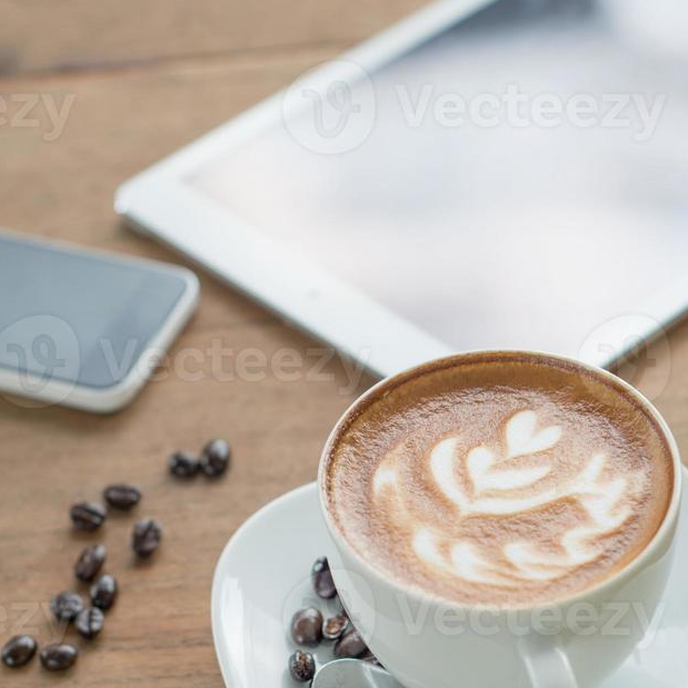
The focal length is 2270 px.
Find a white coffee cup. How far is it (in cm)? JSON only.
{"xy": [505, 636], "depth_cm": 55.6}
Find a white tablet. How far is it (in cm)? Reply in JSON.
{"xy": [535, 151], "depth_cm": 78.3}
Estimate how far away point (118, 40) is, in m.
0.856
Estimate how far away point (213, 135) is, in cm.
79.7
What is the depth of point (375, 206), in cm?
76.7
